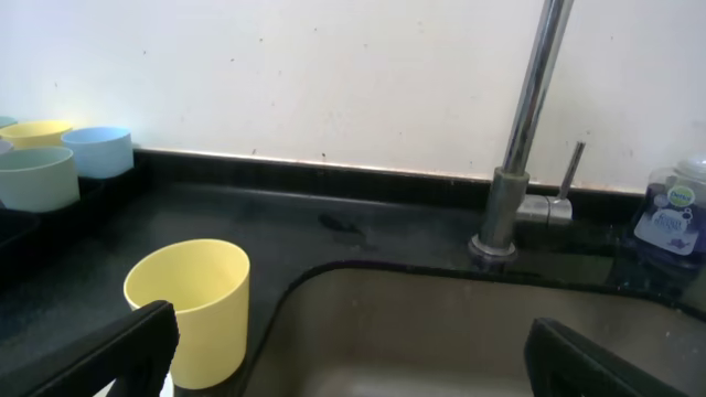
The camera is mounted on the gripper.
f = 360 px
- If one person said the faucet at pixel (511,207) is left of the yellow cup at pixel (192,275) and another said the yellow cup at pixel (192,275) is left of the faucet at pixel (511,207), which claim would be wrong, the first claim or the second claim?
- The first claim
- Reading this image like a line of English text, which would you reach first, the faucet at pixel (511,207) or the yellow cup at pixel (192,275)?
- The yellow cup
